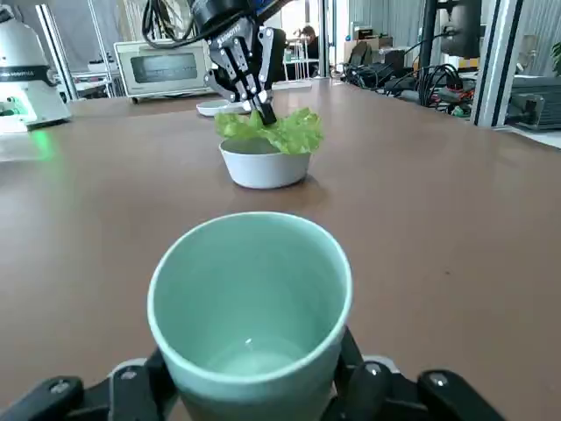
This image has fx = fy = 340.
Query: From the camera, how far is the spot at pixel (434, 333)?
(a) 76 cm (b) 10 cm (c) 19 cm (d) 38 cm
Result: c
Query: The spot at pixel (328, 174) or the spot at pixel (350, 323): which one is nearer the camera?
(a) the spot at pixel (350, 323) (b) the spot at pixel (328, 174)
Result: a
Query: Find out if the spot at pixel (538, 261) is farther than 59 cm from the camera
(a) Yes (b) No
Result: b
Query: How far away from the viewer does the spot at pixel (511, 29) sit?
(a) 26 cm (b) 51 cm (c) 14 cm
Result: b
Query: From the camera, how far is the spot at pixel (383, 53)?
(a) 292 cm (b) 134 cm (c) 61 cm
Result: b
Query: At what distance from the camera does the spot at pixel (329, 239) appear?
(a) 21 cm (b) 8 cm (c) 13 cm
Result: c
